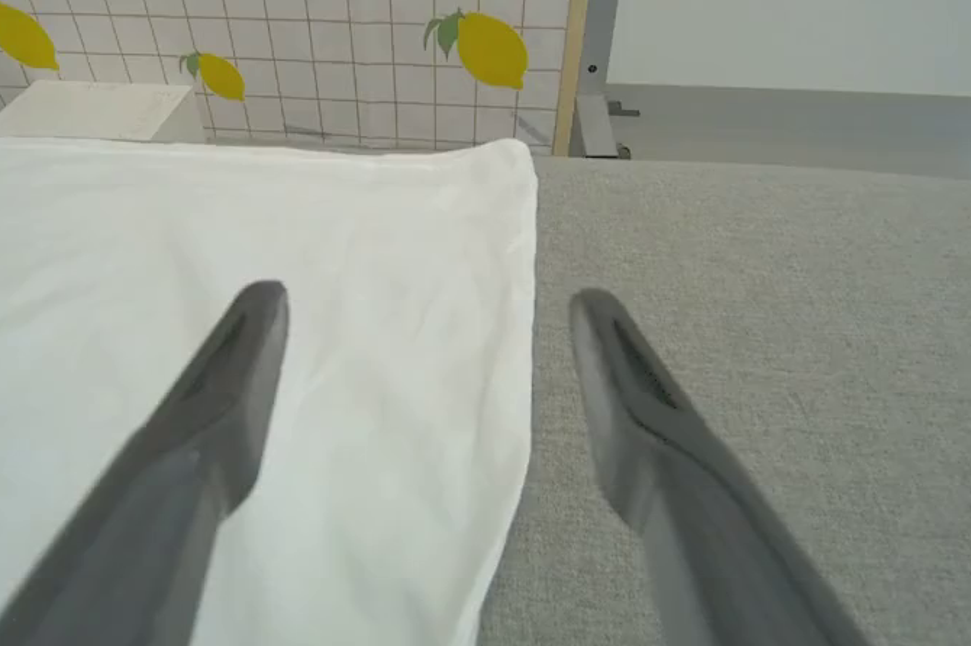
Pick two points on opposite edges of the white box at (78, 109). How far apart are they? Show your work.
Physical size ≈ 24.2 cm
Opposite edges: (4, 107), (198, 114)
Size in pixels = sqrt((198 - 4)^2 + (114 - 107)^2) = 194 px
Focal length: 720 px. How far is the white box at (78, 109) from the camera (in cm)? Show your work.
Distance = focal length * physical size / size in pixels = 720 * 24.2 / 194 = 89.8 cm
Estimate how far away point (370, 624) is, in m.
0.17
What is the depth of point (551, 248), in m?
0.29
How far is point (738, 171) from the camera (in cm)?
35.1
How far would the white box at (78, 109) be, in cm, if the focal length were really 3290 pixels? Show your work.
Distance = focal length * physical size / size in pixels = 3290 * 24.2 / 194 = 410.4 cm
